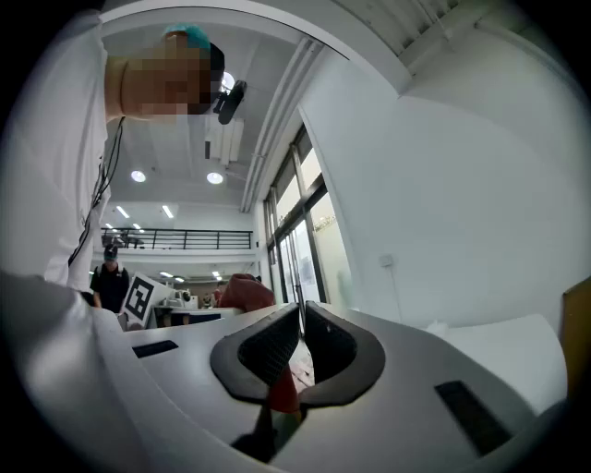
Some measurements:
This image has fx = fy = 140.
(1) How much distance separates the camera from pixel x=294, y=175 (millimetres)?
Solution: Around 3300 millimetres
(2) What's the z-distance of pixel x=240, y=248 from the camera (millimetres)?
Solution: Around 4843 millimetres
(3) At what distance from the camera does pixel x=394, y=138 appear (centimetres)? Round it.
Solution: Around 85 centimetres
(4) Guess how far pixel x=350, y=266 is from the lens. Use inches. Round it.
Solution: Around 49 inches
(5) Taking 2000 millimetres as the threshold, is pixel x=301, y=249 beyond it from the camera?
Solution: Yep
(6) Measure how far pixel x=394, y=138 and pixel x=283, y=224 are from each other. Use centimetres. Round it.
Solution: Around 275 centimetres
